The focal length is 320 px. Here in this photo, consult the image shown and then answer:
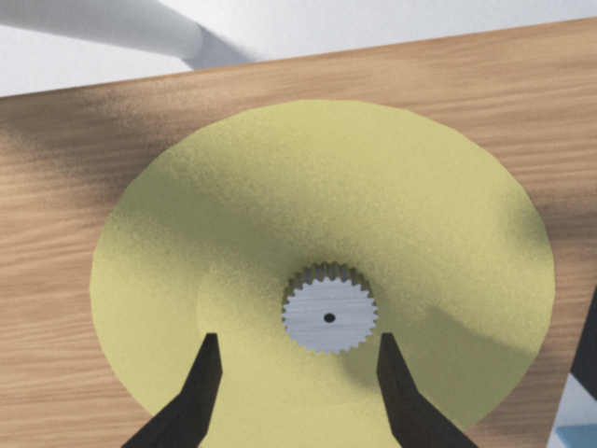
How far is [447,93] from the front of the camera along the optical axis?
0.152 m

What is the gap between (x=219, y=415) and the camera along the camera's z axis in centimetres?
22.9

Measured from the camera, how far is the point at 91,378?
23.1 centimetres

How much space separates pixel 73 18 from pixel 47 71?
2.000 ft

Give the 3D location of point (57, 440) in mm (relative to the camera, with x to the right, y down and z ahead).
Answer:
(-194, 174, 260)

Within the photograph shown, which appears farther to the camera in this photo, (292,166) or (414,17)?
(414,17)

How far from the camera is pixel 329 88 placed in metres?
0.151

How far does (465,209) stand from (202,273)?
14.7cm

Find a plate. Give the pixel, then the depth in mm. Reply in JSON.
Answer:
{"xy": [295, 212], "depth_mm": 173}

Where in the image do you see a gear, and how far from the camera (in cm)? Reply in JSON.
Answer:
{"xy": [325, 298], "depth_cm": 17.5}

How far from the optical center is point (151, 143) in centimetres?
16.3

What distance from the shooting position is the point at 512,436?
25.2cm

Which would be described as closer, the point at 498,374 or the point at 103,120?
the point at 103,120

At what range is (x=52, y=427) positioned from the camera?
25.4 cm

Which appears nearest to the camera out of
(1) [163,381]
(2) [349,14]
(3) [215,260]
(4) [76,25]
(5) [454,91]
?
(5) [454,91]

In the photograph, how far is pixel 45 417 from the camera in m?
0.249

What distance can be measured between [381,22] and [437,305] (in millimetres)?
768

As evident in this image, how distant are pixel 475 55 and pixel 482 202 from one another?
6.7 cm

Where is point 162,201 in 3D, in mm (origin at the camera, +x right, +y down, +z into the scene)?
(-67, -11, 160)
